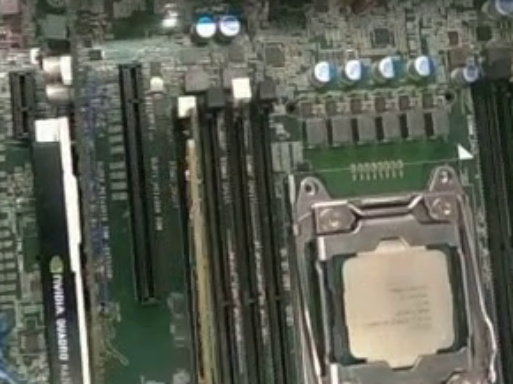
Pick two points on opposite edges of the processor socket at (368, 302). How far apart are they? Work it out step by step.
True size ≈ 7.6 cm
Opposite edges: (296, 310), (481, 292)
Size in pixels = √((481 - 296)² + (310 - 292)²) = 186 px
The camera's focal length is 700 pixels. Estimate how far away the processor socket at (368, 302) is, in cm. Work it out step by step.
Depth = focal length · true size / size in pixels = 700 · 7.6 / 186 = 28.6 cm
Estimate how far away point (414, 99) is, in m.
0.284
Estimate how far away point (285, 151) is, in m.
0.277
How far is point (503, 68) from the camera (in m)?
0.276
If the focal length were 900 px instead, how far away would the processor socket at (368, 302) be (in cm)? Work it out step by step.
Depth = focal length · true size / size in pixels = 900 · 7.6 / 186 = 36.8 cm
